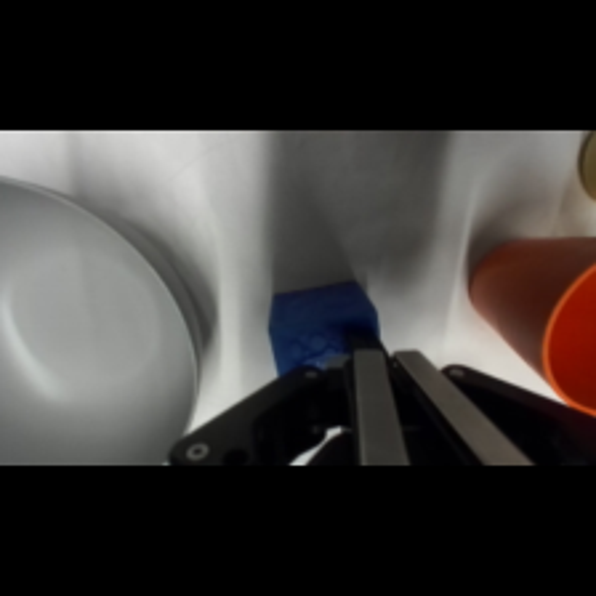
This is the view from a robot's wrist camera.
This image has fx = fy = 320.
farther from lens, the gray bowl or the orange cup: The gray bowl
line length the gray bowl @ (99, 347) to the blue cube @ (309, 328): 15 cm
